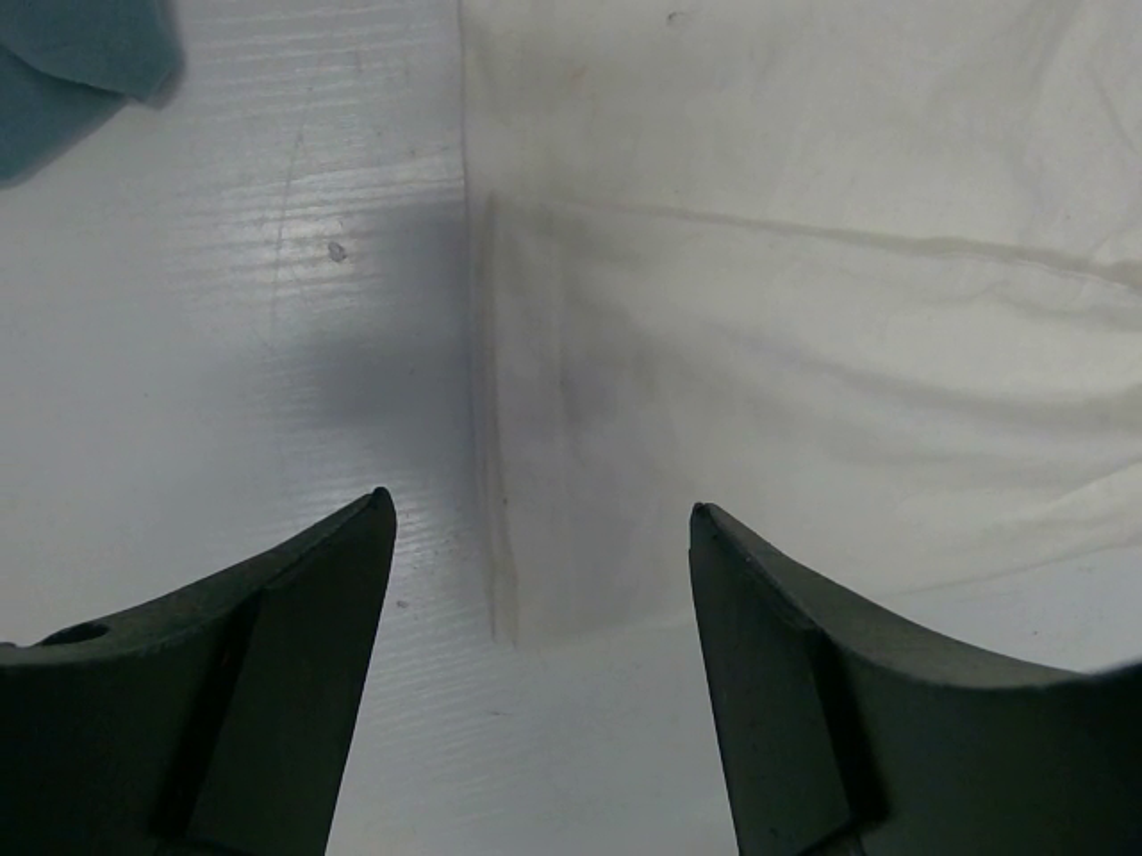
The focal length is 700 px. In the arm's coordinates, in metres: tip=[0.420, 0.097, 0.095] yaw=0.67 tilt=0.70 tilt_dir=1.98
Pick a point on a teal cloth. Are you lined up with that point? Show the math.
Teal cloth: at (77, 57)
Going straight down, the gripper lands at: (500, 436)
Error right in the image ≈ -0.100 m
Error up in the image ≈ 0.099 m
Image right, in the arm's axes = (cos(yaw), sin(yaw)) = (cos(0.67), sin(0.67)) = (0.784, 0.621)
Image up, in the arm's axes = (-sin(yaw), cos(yaw)) = (-0.621, 0.784)
Move = error right × image right + error up × image up = -0.100 × (0.784, 0.621) + 0.099 × (-0.621, 0.784) = (-0.140, 0.016) m
Target = tip + move = (0.420, 0.097) + (-0.140, 0.016) = (0.280, 0.113) m
Length of the move = √((-0.140)² + 0.016²) = 0.141 m
Lined up (within 0.02 m)? 0.141 ≥ 0.02, so no
